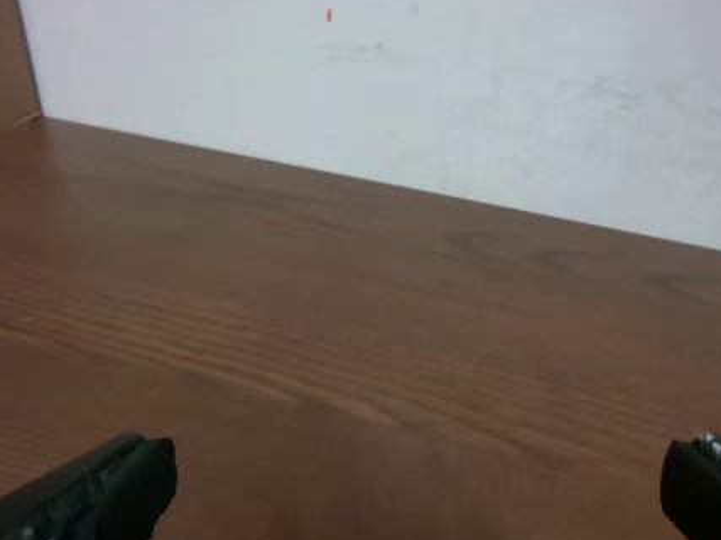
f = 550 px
Query: Which one is more in the foreground, the spot at pixel (647, 503) or the spot at pixel (73, 367)?
Result: It looks like the spot at pixel (647, 503) is nearer.
Query: Estimate the distance from the camera to the spot at pixel (563, 2).
Result: The depth is 49.6 cm.
Query: In terms of depth, which comes first from the camera: the spot at pixel (509, 446) or the spot at pixel (547, 78)?
Result: That would be the spot at pixel (509, 446).
Query: Do you think the spot at pixel (218, 176) or the spot at pixel (529, 351) is closer to the camera?
Result: The spot at pixel (529, 351) is in front.
